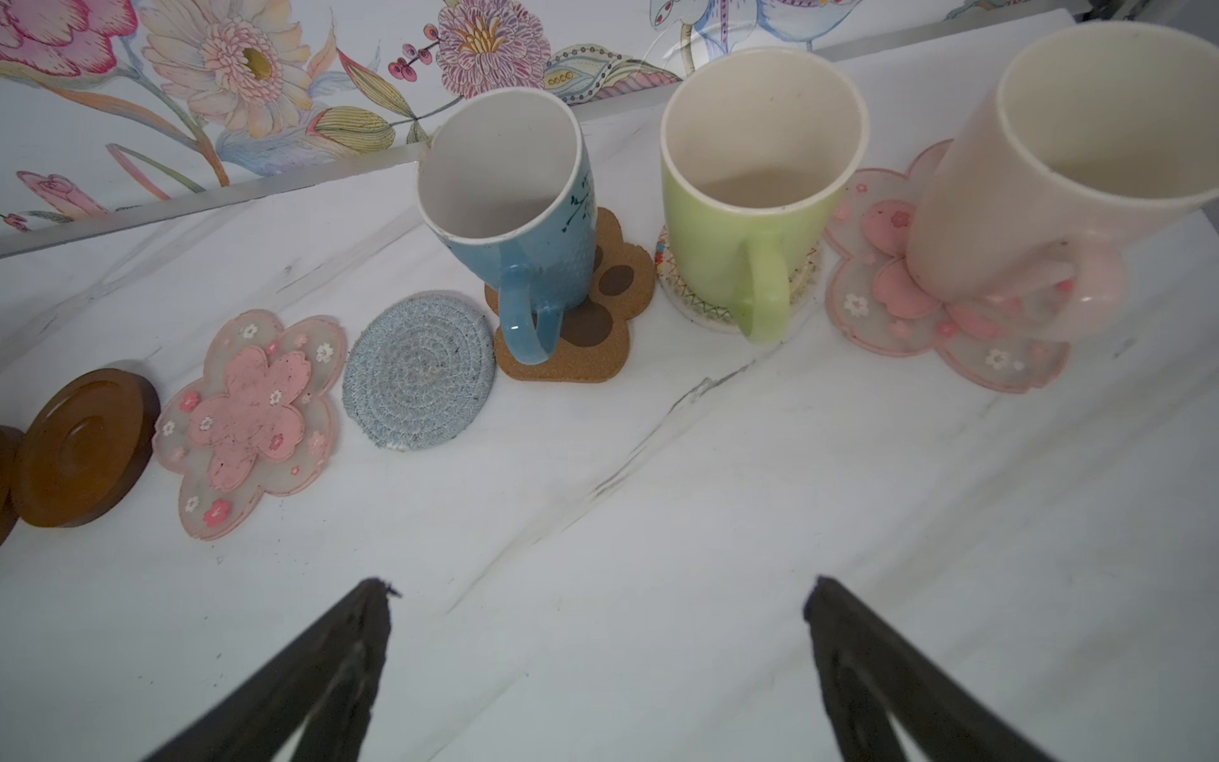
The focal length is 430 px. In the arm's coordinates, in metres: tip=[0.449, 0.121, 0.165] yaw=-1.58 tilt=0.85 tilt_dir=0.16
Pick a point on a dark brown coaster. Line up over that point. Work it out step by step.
Dark brown coaster: at (594, 337)
Going straight down, the gripper lands at: (639, 564)
Offset right in the image ~ -0.023 m
Offset up in the image ~ 0.126 m
Image right, in the arm's axes = (cos(yaw), sin(yaw)) = (cos(-1.58), sin(-1.58)) = (-0.009, -1.000)
Image up, in the arm's axes = (-sin(yaw), cos(yaw)) = (1.000, -0.009)
Move = offset right * image right + offset up * image up = -0.023 * (-0.009, -1.000) + 0.126 * (1.000, -0.009) = (0.126, 0.022) m
New position = tip + move = (0.449, 0.121) + (0.126, 0.022) = (0.575, 0.143) m
Distance to move = sqrt(0.126**2 + 0.022**2) = 0.128 m
Lined up already (within 0.02 m)? 0.128 >= 0.02, so no
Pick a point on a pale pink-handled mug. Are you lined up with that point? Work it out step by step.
Pale pink-handled mug: at (1081, 160)
Going straight down, the gripper lands at: (639, 564)
Offset right in the image ~ 0.219 m
Offset up in the image ~ 0.166 m
Image right, in the arm's axes = (cos(yaw), sin(yaw)) = (cos(-1.58), sin(-1.58)) = (-0.009, -1.000)
Image up, in the arm's axes = (-sin(yaw), cos(yaw)) = (1.000, -0.009)
Move = offset right * image right + offset up * image up = 0.219 * (-0.009, -1.000) + 0.166 * (1.000, -0.009) = (0.164, -0.220) m
New position = tip + move = (0.449, 0.121) + (0.164, -0.220) = (0.613, -0.099) m
Distance to move = sqrt(0.164**2 + (-0.220)**2) = 0.274 m
Lined up (within 0.02 m)? 0.274 >= 0.02, so no
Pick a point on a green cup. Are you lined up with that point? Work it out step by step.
Green cup: at (764, 128)
Going straight down, the gripper lands at: (639, 564)
Offset right in the image ~ 0.076 m
Offset up in the image ~ 0.191 m
Image right, in the arm's axes = (cos(yaw), sin(yaw)) = (cos(-1.58), sin(-1.58)) = (-0.009, -1.000)
Image up, in the arm's axes = (-sin(yaw), cos(yaw)) = (1.000, -0.009)
Move = offset right * image right + offset up * image up = 0.076 * (-0.009, -1.000) + 0.191 * (1.000, -0.009) = (0.190, -0.078) m
New position = tip + move = (0.449, 0.121) + (0.190, -0.078) = (0.639, 0.043) m
Distance to move = sqrt(0.190**2 + (-0.078)**2) = 0.205 m
Lined up (within 0.02 m)? 0.205 >= 0.02, so no
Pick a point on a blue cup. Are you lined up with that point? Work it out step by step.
Blue cup: at (505, 176)
Going straight down, the gripper lands at: (639, 564)
Offset right in the image ~ -0.058 m
Offset up in the image ~ 0.184 m
Image right, in the arm's axes = (cos(yaw), sin(yaw)) = (cos(-1.58), sin(-1.58)) = (-0.009, -1.000)
Image up, in the arm's axes = (-sin(yaw), cos(yaw)) = (1.000, -0.009)
Move = offset right * image right + offset up * image up = -0.058 * (-0.009, -1.000) + 0.184 * (1.000, -0.009) = (0.185, 0.056) m
New position = tip + move = (0.449, 0.121) + (0.185, 0.056) = (0.634, 0.177) m
Distance to move = sqrt(0.185**2 + 0.056**2) = 0.193 m
Lined up (within 0.02 m)? 0.193 >= 0.02, so no
